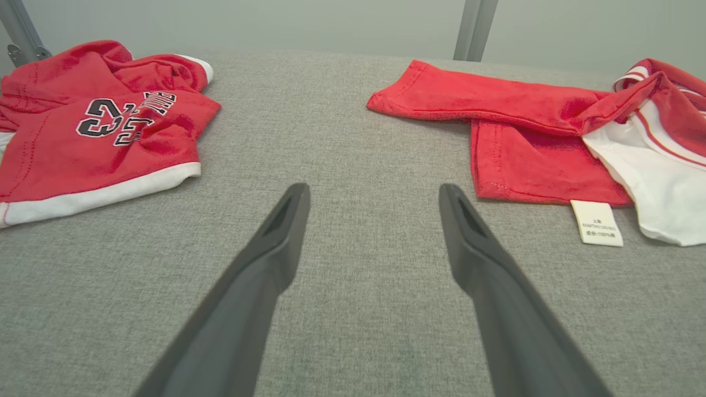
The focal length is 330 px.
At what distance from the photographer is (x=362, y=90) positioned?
0.316 meters

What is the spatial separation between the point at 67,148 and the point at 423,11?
644mm

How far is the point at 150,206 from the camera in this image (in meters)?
0.206

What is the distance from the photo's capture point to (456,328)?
0.161 metres

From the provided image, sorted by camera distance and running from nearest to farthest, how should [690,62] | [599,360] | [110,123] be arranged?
[599,360] < [110,123] < [690,62]

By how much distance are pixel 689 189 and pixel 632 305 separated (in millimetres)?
114

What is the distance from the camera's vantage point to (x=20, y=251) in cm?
18.3

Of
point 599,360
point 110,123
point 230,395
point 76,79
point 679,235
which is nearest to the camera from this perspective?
point 230,395

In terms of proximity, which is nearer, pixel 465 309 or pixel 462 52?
pixel 465 309

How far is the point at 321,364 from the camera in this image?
0.498ft

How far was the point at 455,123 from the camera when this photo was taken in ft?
0.898

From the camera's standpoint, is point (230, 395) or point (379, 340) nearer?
point (230, 395)

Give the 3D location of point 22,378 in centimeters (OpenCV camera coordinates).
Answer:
(-14.8, 8.1, 14.4)

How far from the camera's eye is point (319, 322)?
16.2cm

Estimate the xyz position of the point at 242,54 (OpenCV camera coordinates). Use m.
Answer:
(-0.133, -0.174, 0.382)

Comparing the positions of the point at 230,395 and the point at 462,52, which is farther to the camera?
the point at 462,52

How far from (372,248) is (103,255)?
15.0 centimetres

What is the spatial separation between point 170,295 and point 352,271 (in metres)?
0.094

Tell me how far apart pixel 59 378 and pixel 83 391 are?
0.047 feet

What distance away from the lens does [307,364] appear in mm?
152

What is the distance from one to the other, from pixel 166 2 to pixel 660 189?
0.846m

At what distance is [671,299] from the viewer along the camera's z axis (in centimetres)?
16.9

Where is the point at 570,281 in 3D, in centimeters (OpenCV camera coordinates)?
(12.1, 4.6, 17.6)
